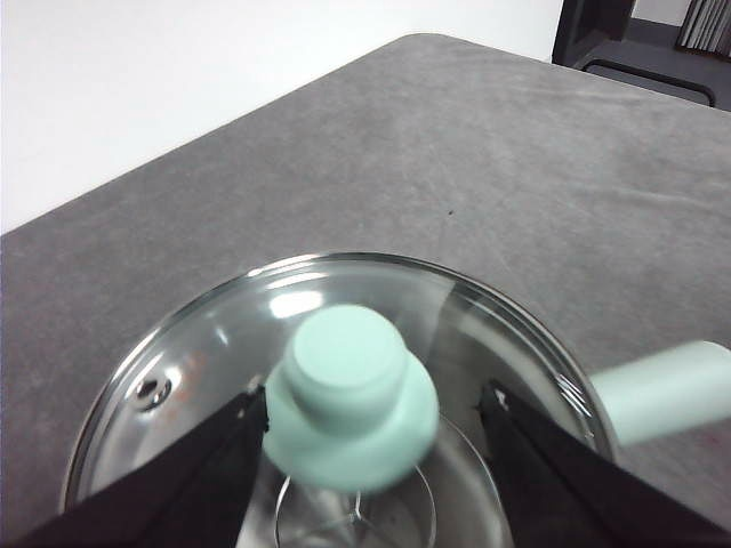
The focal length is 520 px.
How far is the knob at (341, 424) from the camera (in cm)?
13.1
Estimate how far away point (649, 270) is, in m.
0.418
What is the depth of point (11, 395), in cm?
33.4
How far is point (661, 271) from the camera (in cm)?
41.7
